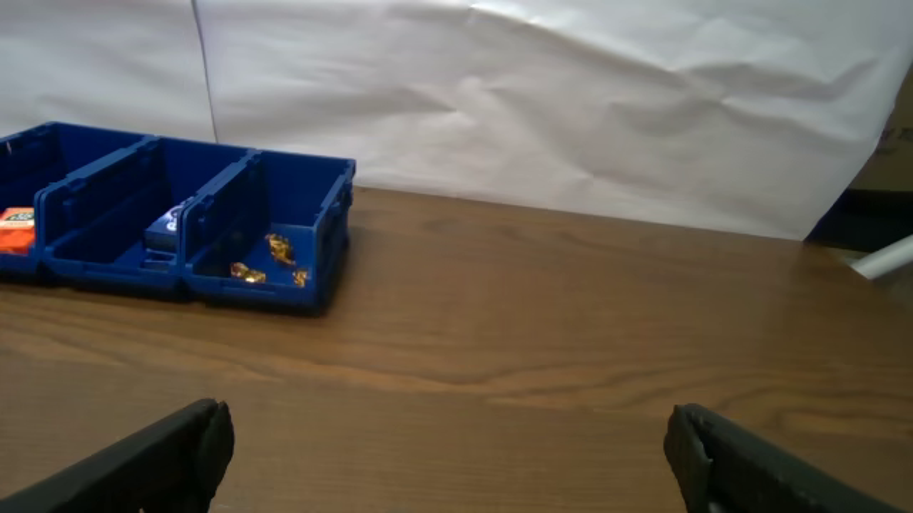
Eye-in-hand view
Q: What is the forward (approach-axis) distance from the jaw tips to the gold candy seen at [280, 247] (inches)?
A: 12.4 in
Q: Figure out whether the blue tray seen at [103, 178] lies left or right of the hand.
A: Left
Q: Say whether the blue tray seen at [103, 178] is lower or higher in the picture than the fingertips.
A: Higher
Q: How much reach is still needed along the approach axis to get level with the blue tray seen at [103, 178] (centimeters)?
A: 28.8 cm
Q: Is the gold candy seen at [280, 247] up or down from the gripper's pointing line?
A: Down
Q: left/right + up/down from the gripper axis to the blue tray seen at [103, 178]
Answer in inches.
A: Left: 11.6 in / down: 1.9 in
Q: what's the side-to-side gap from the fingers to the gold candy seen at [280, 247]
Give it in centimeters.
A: Left: 16.9 cm
